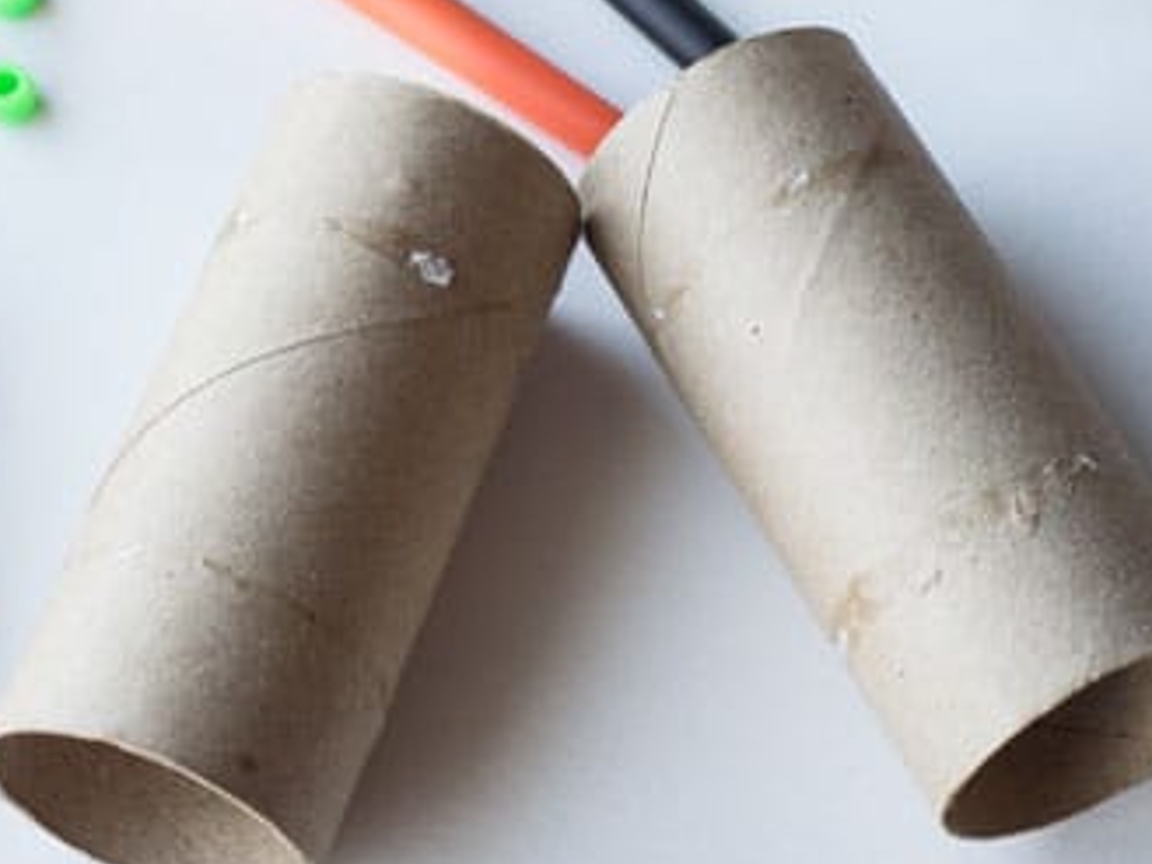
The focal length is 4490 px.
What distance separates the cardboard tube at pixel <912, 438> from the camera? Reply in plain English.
It's roughly 0.557 m from the lens.
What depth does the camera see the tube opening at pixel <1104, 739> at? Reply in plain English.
0.566 m.
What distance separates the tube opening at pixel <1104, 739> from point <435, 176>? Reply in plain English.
That's roughly 0.110 m.
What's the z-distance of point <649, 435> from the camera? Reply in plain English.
The depth is 0.600 m.
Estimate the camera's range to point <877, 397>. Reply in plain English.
Around 0.560 m.
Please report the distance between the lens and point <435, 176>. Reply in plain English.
Roughly 0.577 m from the viewpoint.
